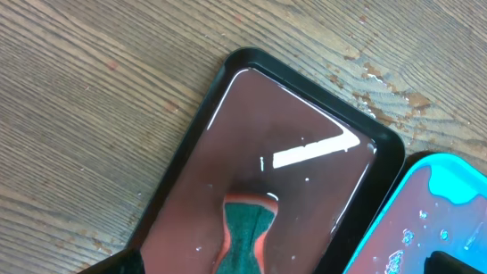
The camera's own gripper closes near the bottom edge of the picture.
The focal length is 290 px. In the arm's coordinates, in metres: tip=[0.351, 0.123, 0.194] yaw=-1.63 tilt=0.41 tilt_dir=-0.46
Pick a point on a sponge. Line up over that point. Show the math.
Sponge: pixel (251, 209)
Where the gripper would land: (250, 178)
Error right in the image ~ -0.001 m
Error up in the image ~ -0.025 m
Image right, in the arm's axes = (cos(yaw), sin(yaw)) = (cos(-1.63), sin(-1.63)) = (-0.059, -0.998)
Image up, in the arm's axes = (-sin(yaw), cos(yaw)) = (0.998, -0.059)
Move = error right * image right + error up * image up = -0.001 * (-0.059, -0.998) + (-0.025) * (0.998, -0.059) = (-0.025, 0.002) m
Target = tip + move = (0.351, 0.123) + (-0.025, 0.002) = (0.326, 0.125) m
Length of the move = sqrt((-0.025)**2 + 0.002**2) = 0.025 m
Lined up before the move (within 0.02 m)? 0.025 >= 0.02, so no
